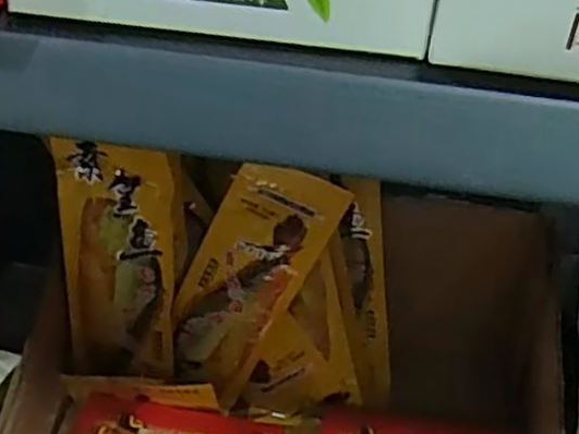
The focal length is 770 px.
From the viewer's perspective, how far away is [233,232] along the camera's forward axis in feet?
1.68

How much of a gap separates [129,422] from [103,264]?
0.376 feet

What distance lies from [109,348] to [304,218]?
17.0cm

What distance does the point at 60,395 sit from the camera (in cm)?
55.8

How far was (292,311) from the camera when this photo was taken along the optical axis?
549 mm

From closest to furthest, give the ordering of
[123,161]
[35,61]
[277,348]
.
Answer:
[35,61] → [123,161] → [277,348]

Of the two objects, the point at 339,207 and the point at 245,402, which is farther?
the point at 245,402

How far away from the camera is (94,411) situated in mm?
549

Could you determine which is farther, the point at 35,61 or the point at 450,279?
the point at 450,279

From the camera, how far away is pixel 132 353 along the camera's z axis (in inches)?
21.88

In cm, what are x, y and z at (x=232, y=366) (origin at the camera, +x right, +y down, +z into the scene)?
(-4.1, 10.9, 56.4)

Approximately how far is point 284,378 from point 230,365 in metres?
0.04

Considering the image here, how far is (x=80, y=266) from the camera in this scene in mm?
522

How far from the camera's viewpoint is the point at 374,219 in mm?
559

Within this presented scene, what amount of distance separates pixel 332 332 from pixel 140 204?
6.48 inches

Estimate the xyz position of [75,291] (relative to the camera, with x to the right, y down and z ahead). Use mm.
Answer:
(-145, 51, 531)

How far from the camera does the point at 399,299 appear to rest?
60.4cm

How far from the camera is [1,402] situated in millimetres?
467

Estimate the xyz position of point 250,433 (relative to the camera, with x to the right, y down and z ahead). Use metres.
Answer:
(-0.027, 0.152, 0.544)

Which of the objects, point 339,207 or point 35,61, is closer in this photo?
point 35,61

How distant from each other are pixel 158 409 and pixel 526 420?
0.26 metres

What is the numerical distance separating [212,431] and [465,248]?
0.23 m

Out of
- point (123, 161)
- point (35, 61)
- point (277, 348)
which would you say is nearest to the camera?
point (35, 61)
